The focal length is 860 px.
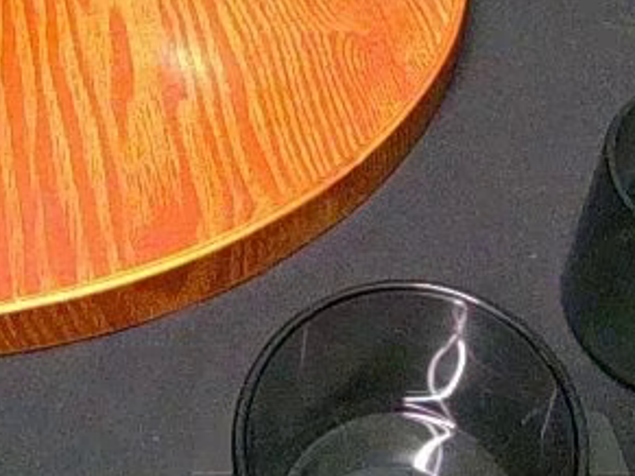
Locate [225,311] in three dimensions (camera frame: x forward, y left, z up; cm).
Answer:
(24.6, 2.5, -2.0)

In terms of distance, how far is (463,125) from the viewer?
28.6cm

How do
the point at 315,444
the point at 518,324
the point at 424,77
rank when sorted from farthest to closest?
the point at 424,77 → the point at 315,444 → the point at 518,324

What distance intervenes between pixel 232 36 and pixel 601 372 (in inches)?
6.92

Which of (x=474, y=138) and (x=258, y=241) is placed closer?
(x=258, y=241)

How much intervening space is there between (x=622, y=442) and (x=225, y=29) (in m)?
0.198

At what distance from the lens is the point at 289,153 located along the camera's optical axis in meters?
0.277

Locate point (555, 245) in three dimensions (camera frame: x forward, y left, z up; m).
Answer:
(0.255, -0.071, -0.002)

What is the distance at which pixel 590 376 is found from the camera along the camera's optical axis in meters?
0.229

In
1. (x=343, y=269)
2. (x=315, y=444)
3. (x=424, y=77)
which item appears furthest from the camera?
(x=424, y=77)

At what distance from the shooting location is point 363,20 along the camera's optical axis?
316 mm

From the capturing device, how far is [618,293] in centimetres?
20.9

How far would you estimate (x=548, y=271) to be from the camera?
249mm

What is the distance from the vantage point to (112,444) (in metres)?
0.223

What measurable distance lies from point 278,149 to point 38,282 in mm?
83

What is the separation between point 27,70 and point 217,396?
148 millimetres

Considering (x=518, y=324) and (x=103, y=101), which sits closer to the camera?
(x=518, y=324)

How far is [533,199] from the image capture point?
266 millimetres

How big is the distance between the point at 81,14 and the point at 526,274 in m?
0.193

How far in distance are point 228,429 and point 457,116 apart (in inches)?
6.02

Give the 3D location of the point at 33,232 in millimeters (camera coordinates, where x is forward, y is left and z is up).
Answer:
(262, 84, 2)

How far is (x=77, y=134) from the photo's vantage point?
28.7cm
